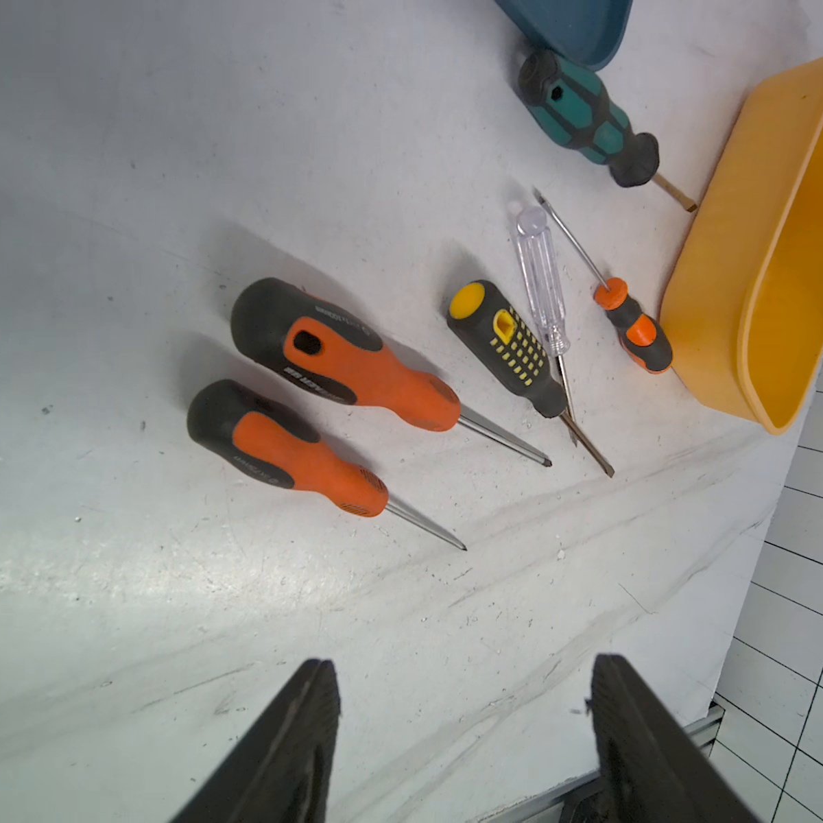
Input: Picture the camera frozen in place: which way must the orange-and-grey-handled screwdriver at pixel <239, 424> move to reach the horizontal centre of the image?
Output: Right
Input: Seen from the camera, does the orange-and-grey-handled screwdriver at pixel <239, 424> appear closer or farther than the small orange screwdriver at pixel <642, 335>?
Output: Closer
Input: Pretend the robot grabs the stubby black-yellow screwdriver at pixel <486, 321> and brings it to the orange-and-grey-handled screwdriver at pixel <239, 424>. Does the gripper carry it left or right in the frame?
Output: Left
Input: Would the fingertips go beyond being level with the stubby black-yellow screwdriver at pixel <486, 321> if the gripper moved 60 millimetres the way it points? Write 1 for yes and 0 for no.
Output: 0
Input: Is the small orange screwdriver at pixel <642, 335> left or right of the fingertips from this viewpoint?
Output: Right
